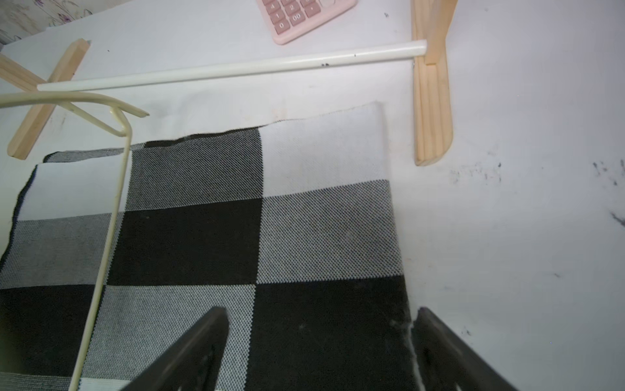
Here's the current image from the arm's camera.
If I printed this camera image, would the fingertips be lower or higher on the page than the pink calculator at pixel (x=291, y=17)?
Lower
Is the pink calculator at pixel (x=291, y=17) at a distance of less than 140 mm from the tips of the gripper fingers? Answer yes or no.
No
